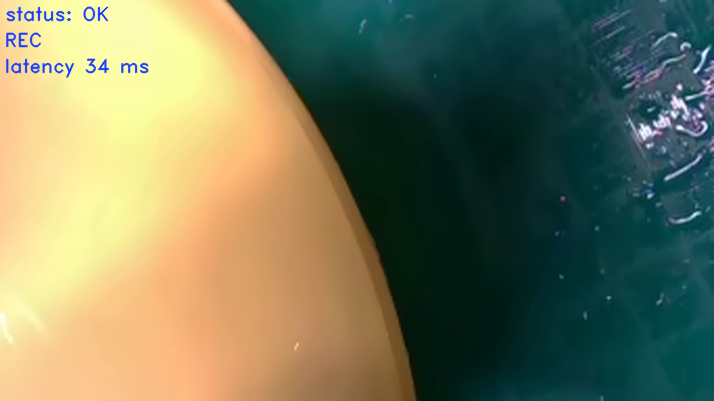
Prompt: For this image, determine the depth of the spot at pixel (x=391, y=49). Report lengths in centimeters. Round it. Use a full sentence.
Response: In this image, the depth of the spot at pixel (x=391, y=49) is roughly 12 cm.

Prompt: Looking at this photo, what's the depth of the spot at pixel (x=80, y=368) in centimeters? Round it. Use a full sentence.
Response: The z-distance from the camera to the spot at pixel (x=80, y=368) is 13 cm.

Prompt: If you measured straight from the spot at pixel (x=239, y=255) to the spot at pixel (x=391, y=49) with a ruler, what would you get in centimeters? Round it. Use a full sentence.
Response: The segment joining the spot at pixel (x=239, y=255) and the spot at pixel (x=391, y=49) has a length of 4 cm.

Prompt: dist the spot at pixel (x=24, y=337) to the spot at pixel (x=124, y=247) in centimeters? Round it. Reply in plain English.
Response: Straight-line distance, the spot at pixel (x=24, y=337) to the spot at pixel (x=124, y=247): 3 cm.

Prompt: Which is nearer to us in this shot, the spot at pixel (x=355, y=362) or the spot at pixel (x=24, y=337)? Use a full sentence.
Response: In the comparison between the spot at pixel (x=355, y=362) and the spot at pixel (x=24, y=337), the closer to the camera is the spot at pixel (x=355, y=362).

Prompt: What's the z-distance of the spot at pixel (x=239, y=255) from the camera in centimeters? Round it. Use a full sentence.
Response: The spot at pixel (x=239, y=255) lies at roughly 12 cm from the camera.

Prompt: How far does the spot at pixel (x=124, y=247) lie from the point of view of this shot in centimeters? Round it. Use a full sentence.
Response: The spot at pixel (x=124, y=247) is at a depth of 12 cm.

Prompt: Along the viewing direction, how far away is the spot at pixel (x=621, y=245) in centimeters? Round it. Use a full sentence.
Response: The spot at pixel (x=621, y=245) sits 11 cm from the camera.

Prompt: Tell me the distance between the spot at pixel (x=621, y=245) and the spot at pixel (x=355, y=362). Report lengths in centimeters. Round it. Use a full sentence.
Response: The real-world distance between the spot at pixel (x=621, y=245) and the spot at pixel (x=355, y=362) is approximately 5 cm.

